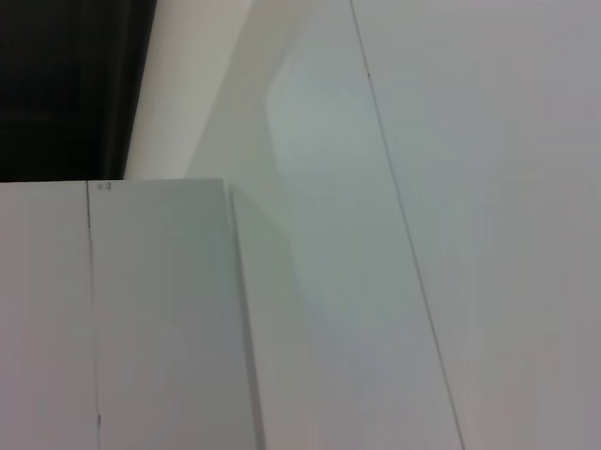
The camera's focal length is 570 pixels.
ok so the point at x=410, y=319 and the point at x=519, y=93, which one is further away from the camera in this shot The point at x=410, y=319
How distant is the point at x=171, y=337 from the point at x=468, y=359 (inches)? ~34.4 inches
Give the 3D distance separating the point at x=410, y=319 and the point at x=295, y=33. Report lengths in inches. ~20.8 inches
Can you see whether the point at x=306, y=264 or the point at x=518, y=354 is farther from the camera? The point at x=306, y=264
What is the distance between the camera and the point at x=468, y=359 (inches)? ~23.3 inches
